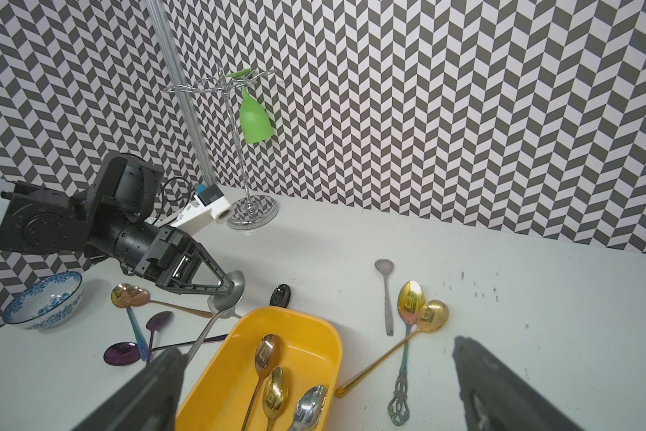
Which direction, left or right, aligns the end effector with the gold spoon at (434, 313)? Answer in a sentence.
Measured against the claw, the gold spoon at (434, 313) lies right.
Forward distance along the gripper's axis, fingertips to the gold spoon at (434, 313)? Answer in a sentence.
Looking down the gripper's axis, the fingertips are behind the gold spoon at (434, 313) by 24.4cm.
